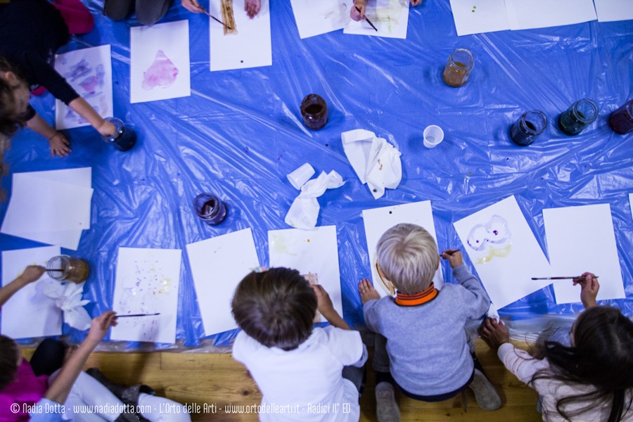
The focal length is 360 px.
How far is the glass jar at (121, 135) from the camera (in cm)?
126.3
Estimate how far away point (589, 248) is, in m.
1.130
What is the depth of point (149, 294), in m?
1.193
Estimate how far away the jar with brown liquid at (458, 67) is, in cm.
119.4
